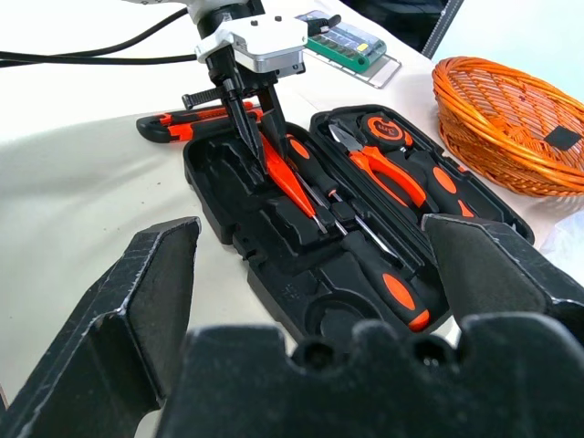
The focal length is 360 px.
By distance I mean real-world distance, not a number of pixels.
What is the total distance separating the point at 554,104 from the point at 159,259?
0.61 meters

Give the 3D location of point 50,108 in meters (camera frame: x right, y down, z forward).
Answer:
(-0.220, -0.100, 0.331)

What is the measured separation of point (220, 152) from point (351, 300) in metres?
0.17

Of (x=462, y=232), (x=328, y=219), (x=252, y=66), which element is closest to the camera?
(x=462, y=232)

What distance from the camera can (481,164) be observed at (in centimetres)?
43.4

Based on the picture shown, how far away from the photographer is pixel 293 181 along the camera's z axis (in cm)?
31.3

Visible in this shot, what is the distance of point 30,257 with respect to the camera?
9.13 inches

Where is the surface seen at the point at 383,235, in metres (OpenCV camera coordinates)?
(0.081, 0.016, 0.308)

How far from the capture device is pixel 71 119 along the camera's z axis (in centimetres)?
32.8

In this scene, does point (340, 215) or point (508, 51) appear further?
point (508, 51)

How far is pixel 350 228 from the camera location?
0.31 metres

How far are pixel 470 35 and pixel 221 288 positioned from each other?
0.76m

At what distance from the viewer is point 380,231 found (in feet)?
1.02

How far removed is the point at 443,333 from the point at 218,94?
0.836 feet

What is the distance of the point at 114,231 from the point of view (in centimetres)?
26.2

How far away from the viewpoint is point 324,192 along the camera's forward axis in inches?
12.85

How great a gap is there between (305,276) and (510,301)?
19.9 cm

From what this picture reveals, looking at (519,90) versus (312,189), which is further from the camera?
(519,90)

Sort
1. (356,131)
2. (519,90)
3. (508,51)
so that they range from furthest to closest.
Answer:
(508,51) → (519,90) → (356,131)

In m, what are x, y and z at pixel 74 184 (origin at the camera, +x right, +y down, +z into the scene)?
(-0.167, -0.025, 0.280)

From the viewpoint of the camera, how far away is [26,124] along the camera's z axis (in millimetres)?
310

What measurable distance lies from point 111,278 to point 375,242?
0.26 meters
